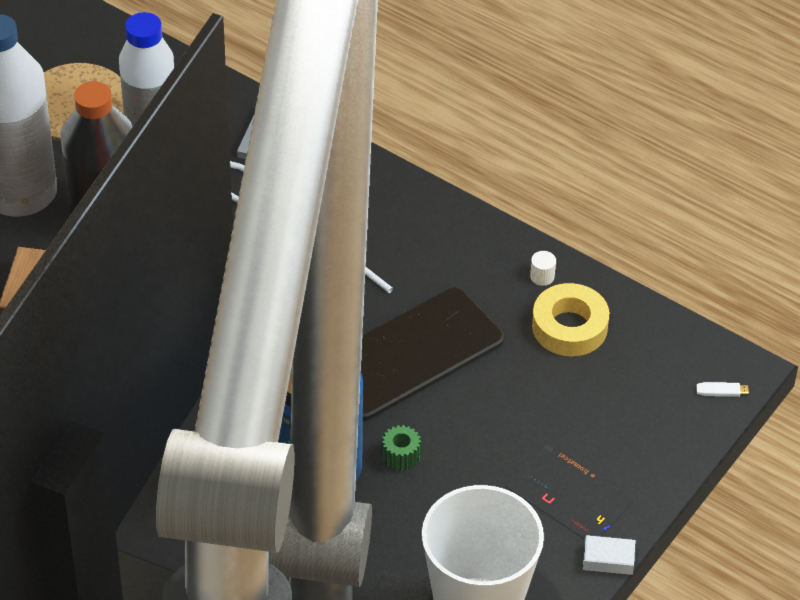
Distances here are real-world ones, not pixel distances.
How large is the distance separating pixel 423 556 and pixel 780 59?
168.1 centimetres

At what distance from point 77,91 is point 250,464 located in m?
0.816

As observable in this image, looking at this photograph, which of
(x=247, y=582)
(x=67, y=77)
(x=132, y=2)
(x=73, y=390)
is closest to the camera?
(x=247, y=582)

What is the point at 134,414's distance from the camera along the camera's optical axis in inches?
72.77

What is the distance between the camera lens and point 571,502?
2.037 metres

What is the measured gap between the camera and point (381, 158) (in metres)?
2.273

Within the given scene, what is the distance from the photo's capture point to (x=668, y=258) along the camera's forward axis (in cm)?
329.0

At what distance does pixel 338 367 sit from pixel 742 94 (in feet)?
6.188

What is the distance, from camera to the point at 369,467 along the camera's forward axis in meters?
2.057

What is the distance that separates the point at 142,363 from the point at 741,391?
0.533 meters

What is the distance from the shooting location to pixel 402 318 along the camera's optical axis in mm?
2145

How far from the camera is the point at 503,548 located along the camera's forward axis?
1.956 m

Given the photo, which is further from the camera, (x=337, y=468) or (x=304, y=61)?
(x=337, y=468)

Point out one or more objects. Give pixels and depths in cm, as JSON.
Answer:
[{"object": "plug", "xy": [721, 389], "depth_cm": 210.7}, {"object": "cap", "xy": [543, 268], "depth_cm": 216.7}]

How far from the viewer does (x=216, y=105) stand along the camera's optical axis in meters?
1.802

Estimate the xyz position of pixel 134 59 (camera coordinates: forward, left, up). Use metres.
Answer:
(2.199, 0.223, 0.202)

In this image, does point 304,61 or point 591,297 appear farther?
point 591,297

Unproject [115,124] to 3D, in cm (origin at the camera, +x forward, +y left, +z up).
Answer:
(212.7, 23.1, 14.2)
